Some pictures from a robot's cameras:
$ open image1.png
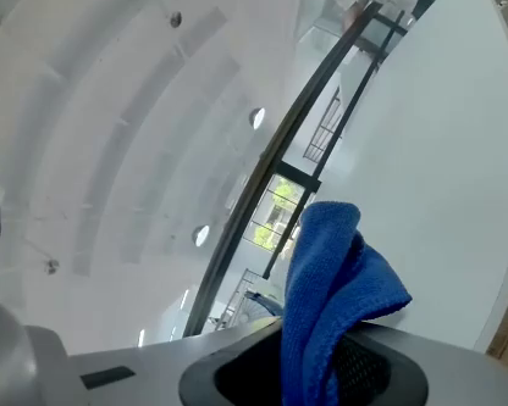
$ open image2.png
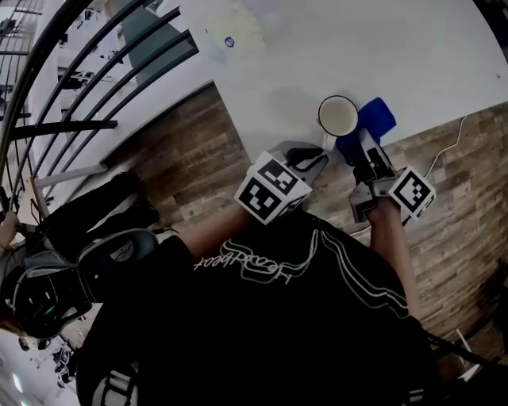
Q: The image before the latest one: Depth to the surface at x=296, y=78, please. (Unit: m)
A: 4.1 metres
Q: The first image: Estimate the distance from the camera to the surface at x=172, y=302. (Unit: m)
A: 4.8 metres
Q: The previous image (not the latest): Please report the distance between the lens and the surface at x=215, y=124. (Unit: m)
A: 4.9 metres
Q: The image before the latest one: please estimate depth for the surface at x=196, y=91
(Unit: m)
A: 4.0 metres
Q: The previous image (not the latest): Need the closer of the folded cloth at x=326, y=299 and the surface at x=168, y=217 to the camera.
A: The folded cloth at x=326, y=299
